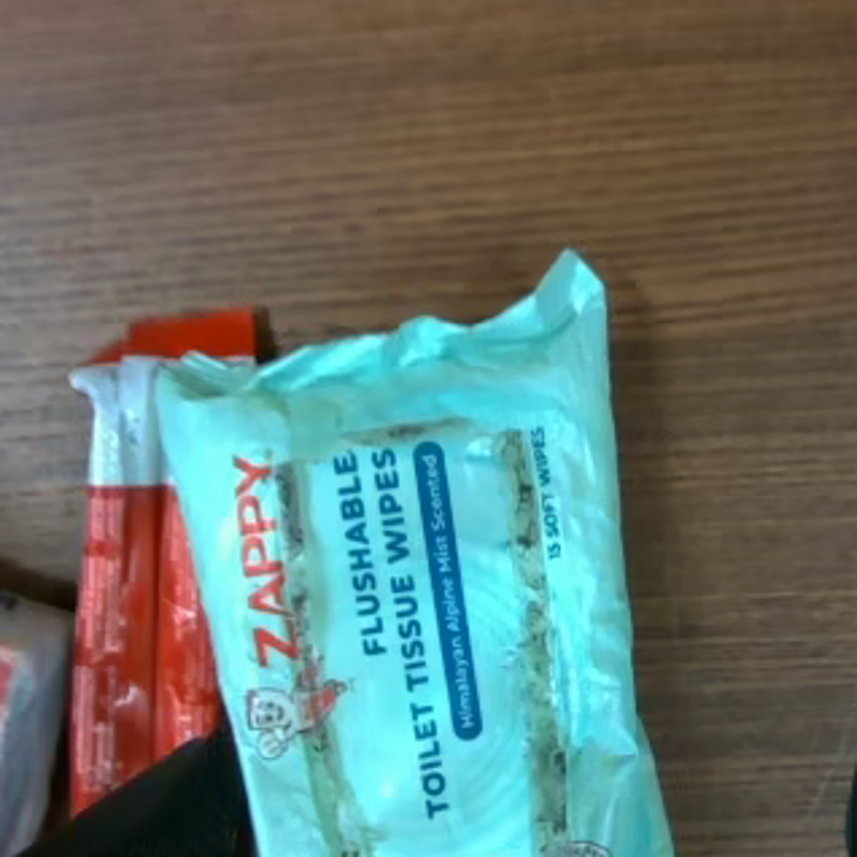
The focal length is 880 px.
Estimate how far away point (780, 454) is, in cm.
17.1
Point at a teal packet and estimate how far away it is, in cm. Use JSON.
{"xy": [392, 462], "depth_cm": 13.7}
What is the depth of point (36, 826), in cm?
15.9
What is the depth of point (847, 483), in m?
0.171
